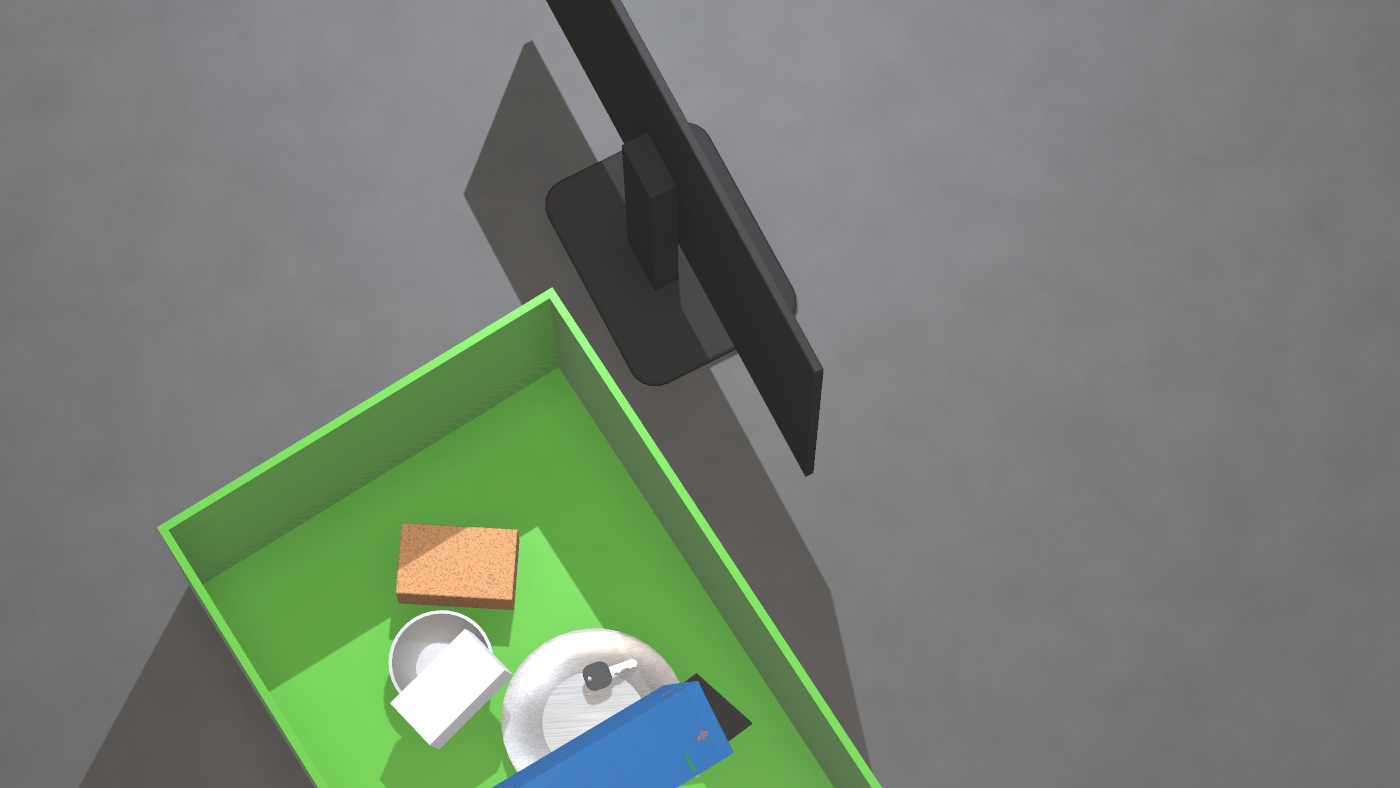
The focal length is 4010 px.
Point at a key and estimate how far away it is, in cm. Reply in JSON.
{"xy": [603, 673], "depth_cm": 360.3}
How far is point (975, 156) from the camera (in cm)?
375.7
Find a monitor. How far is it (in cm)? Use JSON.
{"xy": [676, 238], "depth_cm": 359.4}
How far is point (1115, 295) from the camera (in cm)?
372.0
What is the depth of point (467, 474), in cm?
367.2
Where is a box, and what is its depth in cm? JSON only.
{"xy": [457, 566], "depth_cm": 360.4}
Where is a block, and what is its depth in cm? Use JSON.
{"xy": [451, 689], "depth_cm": 354.3}
